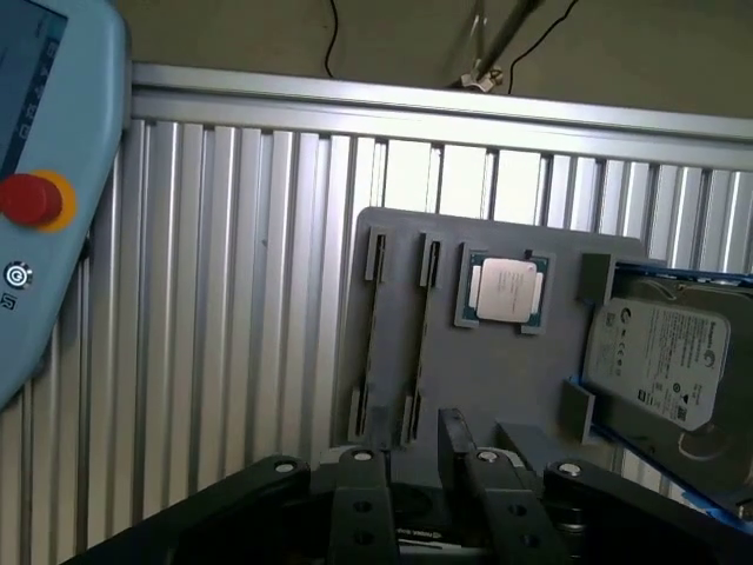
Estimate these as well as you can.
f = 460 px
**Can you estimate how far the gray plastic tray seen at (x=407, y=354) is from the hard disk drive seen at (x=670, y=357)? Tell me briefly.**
0.159 metres

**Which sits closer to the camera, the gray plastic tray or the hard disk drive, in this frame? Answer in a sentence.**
The nearer one is the hard disk drive.

